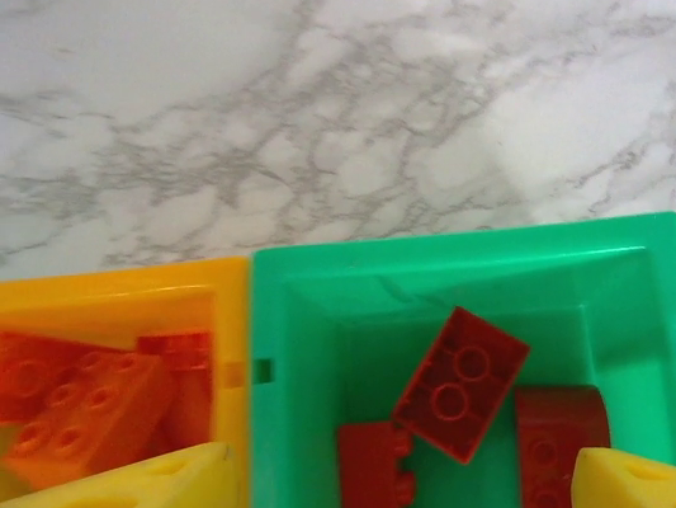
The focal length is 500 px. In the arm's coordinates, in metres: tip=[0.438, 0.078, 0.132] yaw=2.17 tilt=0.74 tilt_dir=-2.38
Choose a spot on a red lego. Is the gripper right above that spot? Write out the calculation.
Red lego: at (449, 403)
Spot straight below the gripper: (442, 454)
Offset right in the picture ~ 0.003 m
Offset up in the picture ~ 0.017 m
Picture right, in the arm's axes = (cos(yaw), sin(yaw)) = (cos(2.17), sin(2.17)) = (-0.564, 0.826)
Picture up, in the arm's axes = (-sin(yaw), cos(yaw)) = (-0.826, -0.564)
Move = offset right * picture right + offset up * picture up = 0.003 * (-0.564, 0.826) + 0.017 * (-0.826, -0.564) = (-0.016, -0.007) m
Target = tip + move = (0.438, 0.078) + (-0.016, -0.007) = (0.422, 0.071) m
Distance to move = sqrt((-0.016)**2 + (-0.007)**2) = 0.017 m
Lined up (within 0.02 m)? 0.017 < 0.02, so yes
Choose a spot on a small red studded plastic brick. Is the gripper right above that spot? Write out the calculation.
Small red studded plastic brick: at (559, 421)
Spot straight below the gripper: (442, 454)
Offset right in the picture ~ 0.042 m
Offset up in the picture ~ 0.011 m
Picture right, in the arm's axes = (cos(yaw), sin(yaw)) = (cos(2.17), sin(2.17)) = (-0.564, 0.826)
Picture up, in the arm's axes = (-sin(yaw), cos(yaw)) = (-0.826, -0.564)
Move = offset right * picture right + offset up * picture up = 0.042 * (-0.564, 0.826) + 0.011 * (-0.826, -0.564) = (-0.033, 0.028) m
Target = tip + move = (0.438, 0.078) + (-0.033, 0.028) = (0.405, 0.106) m
Distance to move = sqrt((-0.033)**2 + 0.028**2) = 0.043 m
Lined up (within 0.02 m)? 0.043 >= 0.02, so no
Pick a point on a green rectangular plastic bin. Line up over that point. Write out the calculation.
Green rectangular plastic bin: at (599, 294)
Spot straight below the gripper: (442, 454)
Offset right in the picture ~ 0.057 m
Offset up in the picture ~ 0.054 m
Picture right, in the arm's axes = (cos(yaw), sin(yaw)) = (cos(2.17), sin(2.17)) = (-0.564, 0.826)
Picture up, in the arm's axes = (-sin(yaw), cos(yaw)) = (-0.826, -0.564)
Move = offset right * picture right + offset up * picture up = 0.057 * (-0.564, 0.826) + 0.054 * (-0.826, -0.564) = (-0.077, 0.017) m
Target = tip + move = (0.438, 0.078) + (-0.077, 0.017) = (0.361, 0.095) m
Distance to move = sqrt((-0.077)**2 + 0.017**2) = 0.079 m
Lined up already (within 0.02 m)? 0.079 >= 0.02, so no
